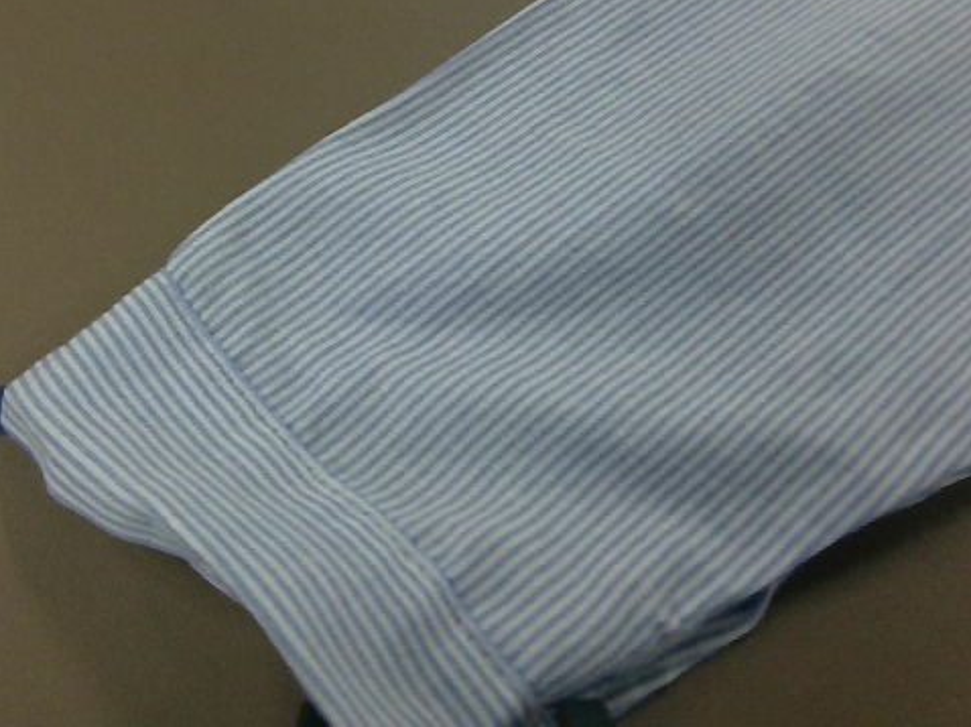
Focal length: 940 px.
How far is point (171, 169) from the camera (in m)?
0.210
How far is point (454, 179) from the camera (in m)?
0.210
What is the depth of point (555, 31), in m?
0.230
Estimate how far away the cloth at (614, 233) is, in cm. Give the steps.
Actual size: about 13.1 cm
Edge pixels: (485, 37), (821, 548)
Apparent size = sqrt((821 - 485)^2 + (548 - 37)^2) = 612 px
Distance from the camera = focal length * actual size / apparent size = 940 * 13.1 / 612 = 20.1 cm
